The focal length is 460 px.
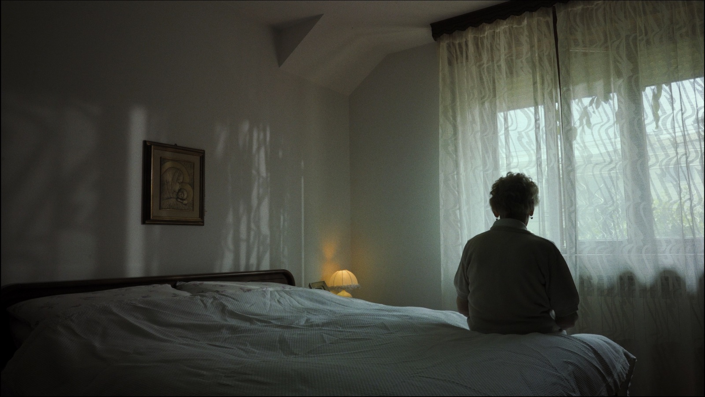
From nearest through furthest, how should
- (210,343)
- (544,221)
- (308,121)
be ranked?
(210,343) → (544,221) → (308,121)

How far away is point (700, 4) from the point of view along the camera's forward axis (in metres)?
2.88

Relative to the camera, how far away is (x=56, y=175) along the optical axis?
8.08 ft

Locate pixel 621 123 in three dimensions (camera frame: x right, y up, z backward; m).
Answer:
(1.88, 0.52, -3.25)

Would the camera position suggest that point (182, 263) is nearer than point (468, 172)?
Yes

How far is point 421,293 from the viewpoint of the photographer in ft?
13.8

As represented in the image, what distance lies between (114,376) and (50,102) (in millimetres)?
1718

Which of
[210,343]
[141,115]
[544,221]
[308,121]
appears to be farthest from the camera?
[308,121]

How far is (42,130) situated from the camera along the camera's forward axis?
2.42 metres

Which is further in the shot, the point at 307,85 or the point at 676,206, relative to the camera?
the point at 307,85

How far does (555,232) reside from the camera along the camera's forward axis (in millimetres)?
3463

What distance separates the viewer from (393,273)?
4395 millimetres

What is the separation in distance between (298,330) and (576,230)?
233cm

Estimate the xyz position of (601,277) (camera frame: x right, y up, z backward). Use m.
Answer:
(1.76, -0.56, -3.28)

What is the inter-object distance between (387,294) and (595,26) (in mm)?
2810

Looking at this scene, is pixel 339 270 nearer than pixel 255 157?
No

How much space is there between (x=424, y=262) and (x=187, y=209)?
2139mm

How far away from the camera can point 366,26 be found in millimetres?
3998

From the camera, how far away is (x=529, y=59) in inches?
145

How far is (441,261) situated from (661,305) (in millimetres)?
1613

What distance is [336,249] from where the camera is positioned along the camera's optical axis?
450 centimetres

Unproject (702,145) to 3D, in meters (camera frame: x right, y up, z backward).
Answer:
(2.31, 0.35, -3.05)

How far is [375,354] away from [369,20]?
3.06 meters
